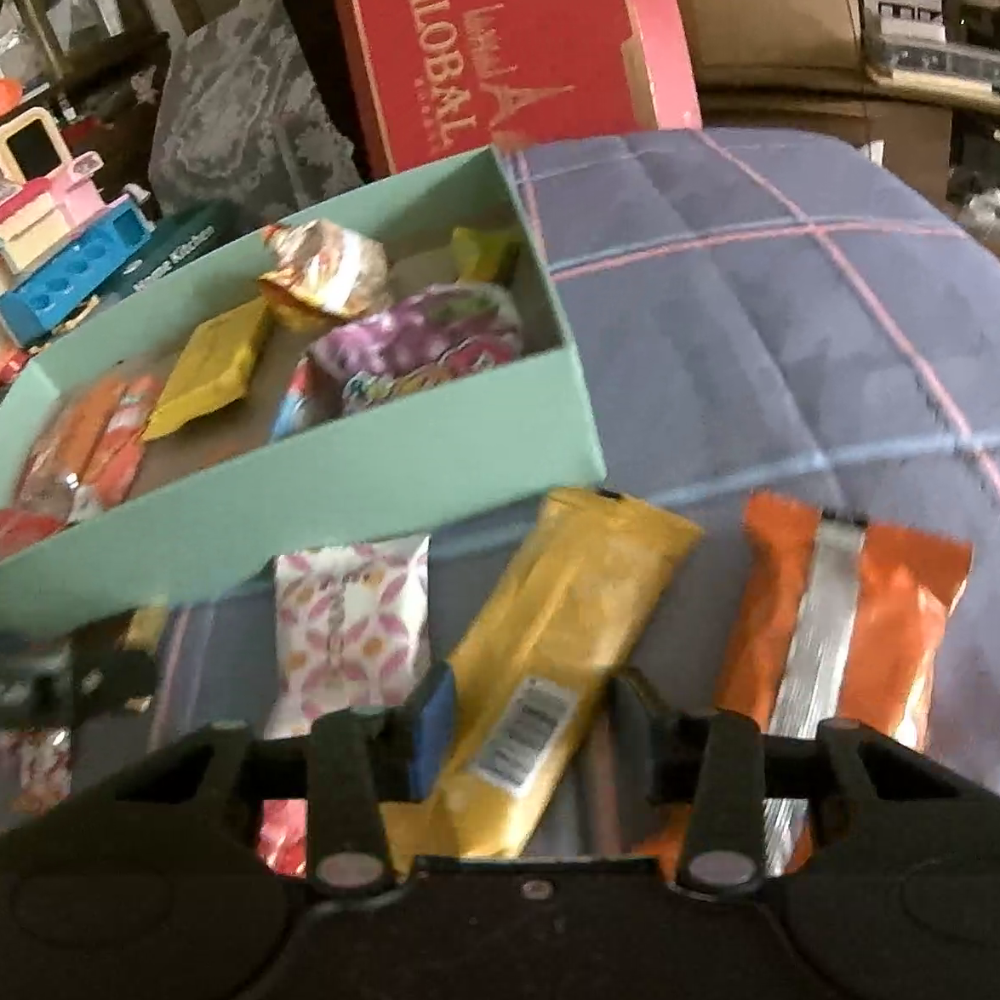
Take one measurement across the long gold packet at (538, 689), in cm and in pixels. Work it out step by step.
Real size ≈ 4.2 cm
Opposite edges: (458, 645), (592, 720)
Apparent size = sqrt((592 - 458)^2 + (720 - 645)^2) = 154 px
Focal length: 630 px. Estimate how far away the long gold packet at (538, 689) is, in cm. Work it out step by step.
Depth = focal length * real size / apparent size = 630 * 4.2 / 154 = 17.2 cm
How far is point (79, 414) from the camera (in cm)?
31.4
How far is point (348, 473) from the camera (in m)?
0.20
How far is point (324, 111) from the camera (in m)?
0.76
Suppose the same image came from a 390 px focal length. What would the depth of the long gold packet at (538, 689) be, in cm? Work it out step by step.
Depth = focal length * real size / apparent size = 390 * 4.2 / 154 = 10.6 cm
